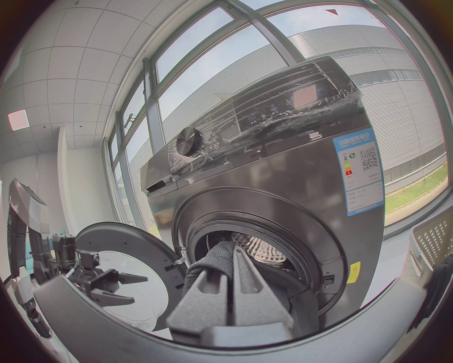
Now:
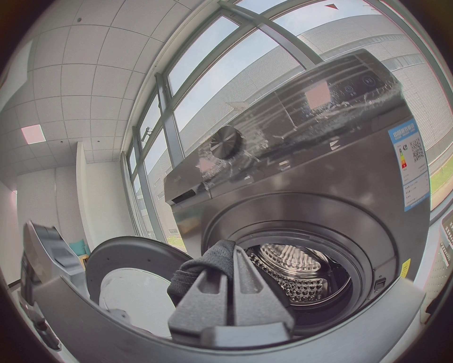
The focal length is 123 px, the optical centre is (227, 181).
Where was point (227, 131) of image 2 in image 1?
[188, 131]
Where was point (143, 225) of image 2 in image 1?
[123, 214]
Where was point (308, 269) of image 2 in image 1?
[274, 258]
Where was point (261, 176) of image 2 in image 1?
[216, 172]
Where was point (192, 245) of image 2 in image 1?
[164, 231]
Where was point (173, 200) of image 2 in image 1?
[148, 189]
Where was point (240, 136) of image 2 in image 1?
[199, 137]
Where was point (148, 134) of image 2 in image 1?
[131, 120]
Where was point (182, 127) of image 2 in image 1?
[166, 116]
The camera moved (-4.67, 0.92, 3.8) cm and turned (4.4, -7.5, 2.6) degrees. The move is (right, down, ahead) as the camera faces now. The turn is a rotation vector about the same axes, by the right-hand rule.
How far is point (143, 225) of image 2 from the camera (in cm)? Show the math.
Match in image 1: (123, 214)
Lens distortion: too large to triangulate
Depth ≈ 271.9 cm
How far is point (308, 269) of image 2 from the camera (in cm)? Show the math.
Match in image 1: (274, 258)
Lens distortion: too large to triangulate
Depth ≈ 38.7 cm
